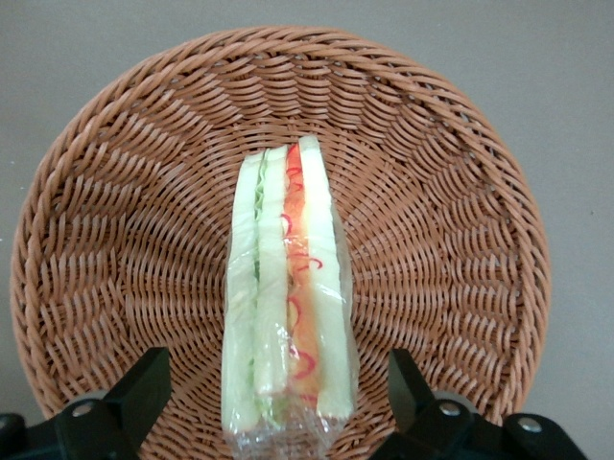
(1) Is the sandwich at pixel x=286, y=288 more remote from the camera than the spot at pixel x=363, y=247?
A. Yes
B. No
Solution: B
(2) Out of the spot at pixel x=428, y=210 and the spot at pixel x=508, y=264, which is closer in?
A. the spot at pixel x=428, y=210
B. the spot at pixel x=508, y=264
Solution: B
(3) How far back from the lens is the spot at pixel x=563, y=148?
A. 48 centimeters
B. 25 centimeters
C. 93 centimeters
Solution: B
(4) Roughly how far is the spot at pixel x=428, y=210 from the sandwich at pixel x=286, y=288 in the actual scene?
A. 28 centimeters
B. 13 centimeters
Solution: B
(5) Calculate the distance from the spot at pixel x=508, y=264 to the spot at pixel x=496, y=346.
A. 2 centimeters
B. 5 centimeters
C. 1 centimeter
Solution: B
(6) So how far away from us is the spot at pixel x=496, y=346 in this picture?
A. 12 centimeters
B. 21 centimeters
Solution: B
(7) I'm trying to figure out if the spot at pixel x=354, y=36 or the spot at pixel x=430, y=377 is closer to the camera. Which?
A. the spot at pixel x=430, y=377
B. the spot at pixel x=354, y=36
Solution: B
